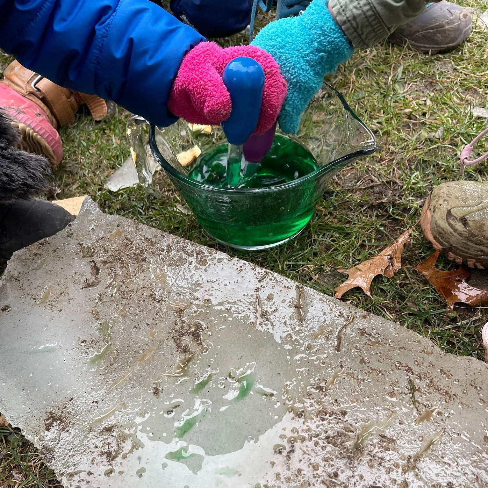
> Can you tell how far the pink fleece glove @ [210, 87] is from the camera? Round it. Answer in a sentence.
Measured from the camera, the pink fleece glove @ [210, 87] is 50 cm away.
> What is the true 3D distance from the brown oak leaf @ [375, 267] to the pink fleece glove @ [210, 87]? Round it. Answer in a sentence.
The Euclidean distance from the brown oak leaf @ [375, 267] to the pink fleece glove @ [210, 87] measures 23 cm.
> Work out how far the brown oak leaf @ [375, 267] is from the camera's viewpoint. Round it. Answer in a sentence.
The z-distance from the camera to the brown oak leaf @ [375, 267] is 62 cm.
